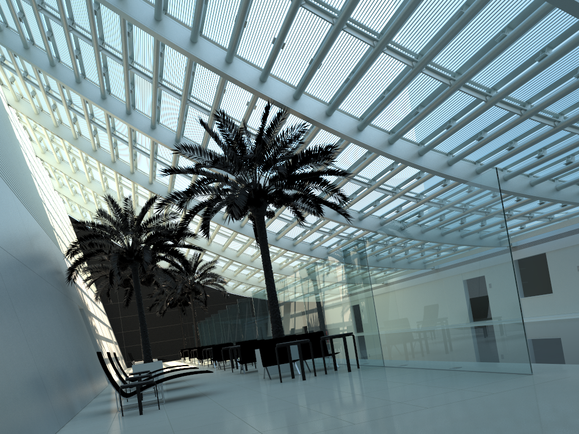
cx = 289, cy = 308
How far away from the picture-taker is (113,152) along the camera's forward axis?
873 inches

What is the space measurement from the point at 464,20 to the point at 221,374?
35.0 feet

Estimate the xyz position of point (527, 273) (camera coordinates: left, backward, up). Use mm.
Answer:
(-11775, -24355, 1753)

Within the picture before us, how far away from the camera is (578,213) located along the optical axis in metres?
17.8

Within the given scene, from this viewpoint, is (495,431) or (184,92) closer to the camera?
(495,431)

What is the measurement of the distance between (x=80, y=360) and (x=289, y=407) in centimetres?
895

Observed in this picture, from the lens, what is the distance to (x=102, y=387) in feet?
52.6

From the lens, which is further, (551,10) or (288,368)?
(288,368)

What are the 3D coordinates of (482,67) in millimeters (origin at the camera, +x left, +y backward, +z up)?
(-3905, -9969, 4880)

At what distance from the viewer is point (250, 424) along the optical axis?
565 centimetres

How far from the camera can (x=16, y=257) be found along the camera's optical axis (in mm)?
9690

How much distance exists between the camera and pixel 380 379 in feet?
26.1

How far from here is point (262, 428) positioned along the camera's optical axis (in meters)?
5.30

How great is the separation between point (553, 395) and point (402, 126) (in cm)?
1041

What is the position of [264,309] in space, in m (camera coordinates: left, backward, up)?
(0.90, -18.06, -0.05)

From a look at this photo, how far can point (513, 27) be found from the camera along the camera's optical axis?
932 cm

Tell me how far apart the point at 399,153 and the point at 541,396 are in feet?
33.8

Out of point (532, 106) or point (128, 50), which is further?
point (128, 50)

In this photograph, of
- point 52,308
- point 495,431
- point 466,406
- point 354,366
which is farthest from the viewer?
point 52,308

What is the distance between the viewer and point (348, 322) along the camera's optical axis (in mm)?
11259

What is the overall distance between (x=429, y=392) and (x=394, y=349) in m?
3.40

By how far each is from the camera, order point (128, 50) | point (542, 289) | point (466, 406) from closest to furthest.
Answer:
1. point (466, 406)
2. point (128, 50)
3. point (542, 289)

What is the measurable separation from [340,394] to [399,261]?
3.02 meters
